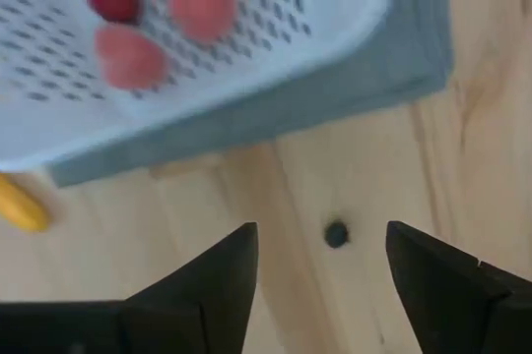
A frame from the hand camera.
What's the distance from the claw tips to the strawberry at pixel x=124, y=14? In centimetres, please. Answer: 14.7
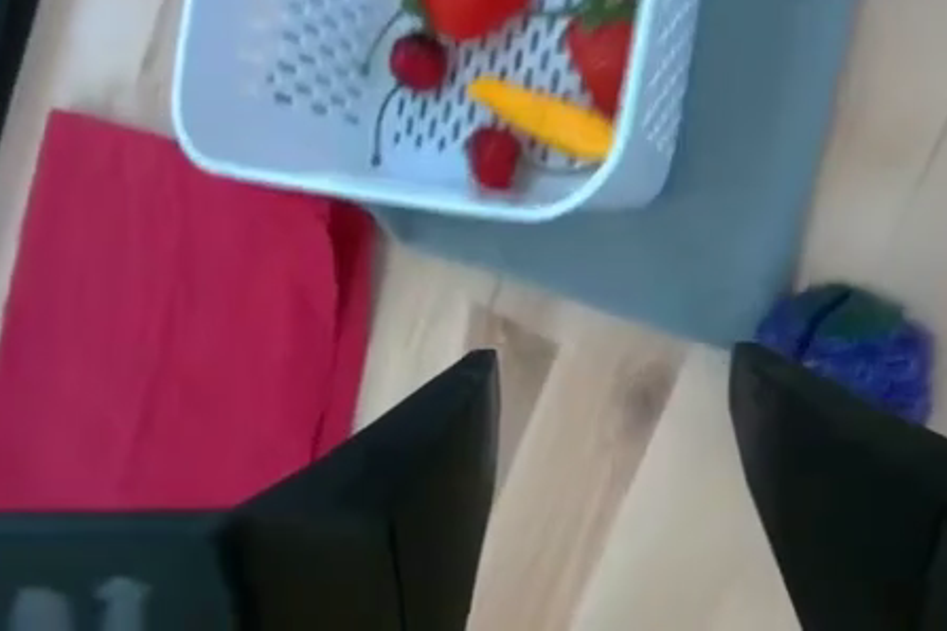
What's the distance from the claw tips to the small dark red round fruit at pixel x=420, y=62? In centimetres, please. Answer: 18.7
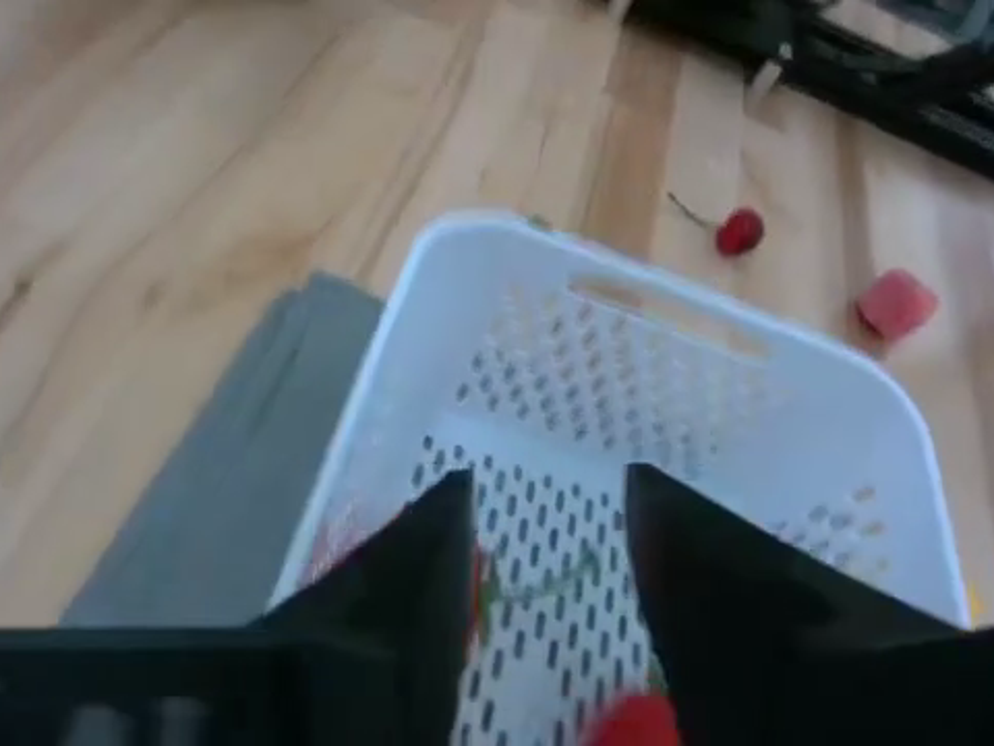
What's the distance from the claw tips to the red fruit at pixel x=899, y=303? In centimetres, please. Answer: 29.8
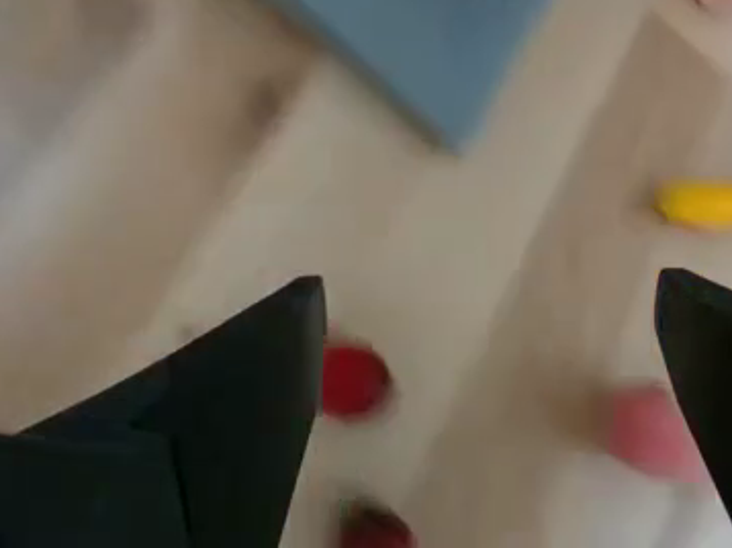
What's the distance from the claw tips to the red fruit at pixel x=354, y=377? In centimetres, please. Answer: 8.0
